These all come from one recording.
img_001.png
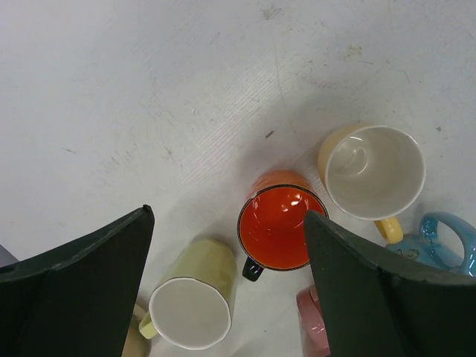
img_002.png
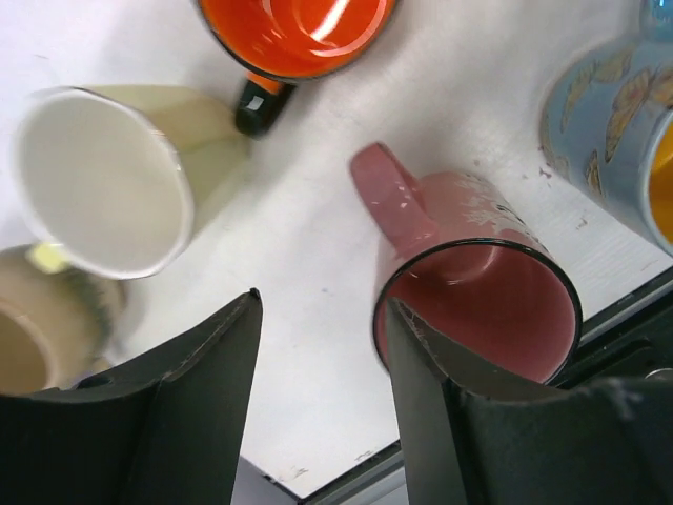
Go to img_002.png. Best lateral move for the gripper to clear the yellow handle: right.
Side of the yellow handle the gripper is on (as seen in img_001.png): left
